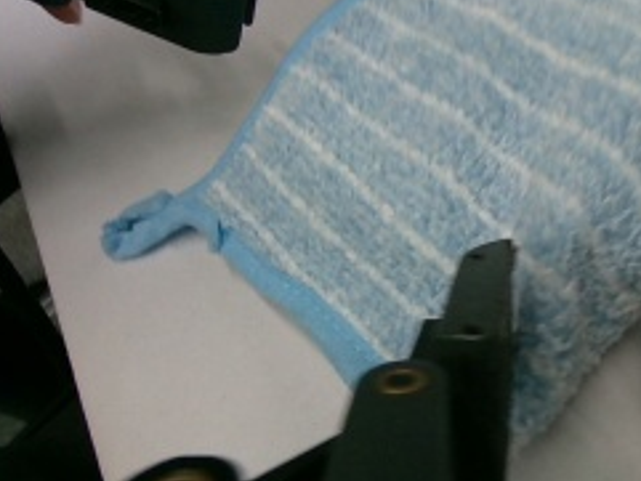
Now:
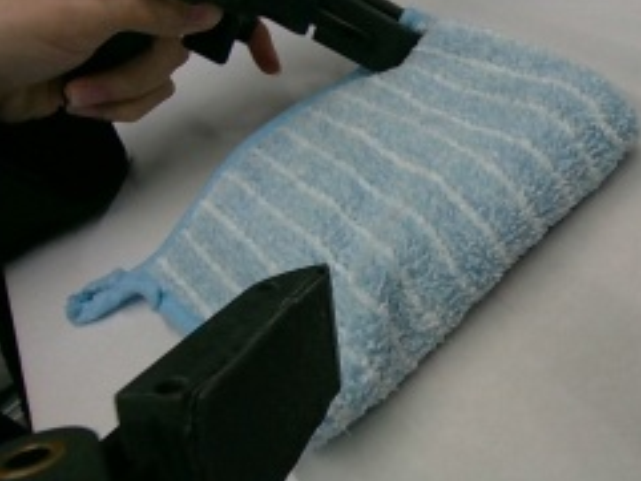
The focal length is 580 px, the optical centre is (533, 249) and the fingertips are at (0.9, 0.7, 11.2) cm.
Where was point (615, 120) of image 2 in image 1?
out of view
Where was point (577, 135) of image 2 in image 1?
out of view
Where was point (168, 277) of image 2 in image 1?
[230, 209]
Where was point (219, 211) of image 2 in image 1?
[293, 122]
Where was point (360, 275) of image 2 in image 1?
[533, 237]
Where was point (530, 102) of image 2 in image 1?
out of view
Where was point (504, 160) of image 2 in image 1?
out of view
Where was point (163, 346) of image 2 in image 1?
[230, 295]
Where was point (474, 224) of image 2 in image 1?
out of view
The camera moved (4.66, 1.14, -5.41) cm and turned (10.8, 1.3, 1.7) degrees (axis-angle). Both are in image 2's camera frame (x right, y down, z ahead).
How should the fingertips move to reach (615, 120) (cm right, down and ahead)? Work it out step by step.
Same point in image 1: out of view, so can't triangulate
Estimated depth ≈ 18.4 cm
Right of the camera = (x - centre x) * depth / focal length = (615 - 533) * 18.4 / 580 = 2.6 cm
Down from the camera = (y - centre y) * depth / focal length = (120 - 249) * 18.4 / 580 = -4.1 cm
Offset = (right, down, depth) - fingertips = (2.6, -4.1, 18.4) - (0.9, 0.7, 11.2) = (1.7, -4.8, 7.2) cm
Would closing now pinch that exact spot? no
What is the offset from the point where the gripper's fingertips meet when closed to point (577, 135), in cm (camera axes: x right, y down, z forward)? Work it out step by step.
Same point in image 1: out of view, so can't triangulate
Estimated depth ≈ 18.1 cm
Right of the camera = (x - centre x) * depth / focal length = (577 - 533) * 18.1 / 580 = 1.4 cm
Down from the camera = (y - centre y) * depth / focal length = (135 - 249) * 18.1 / 580 = -3.6 cm
Offset = (right, down, depth) - fingertips = (1.4, -3.6, 18.1) - (0.9, 0.7, 11.2) = (0.5, -4.3, 6.9) cm
Would closing now pinch that exact spot? no
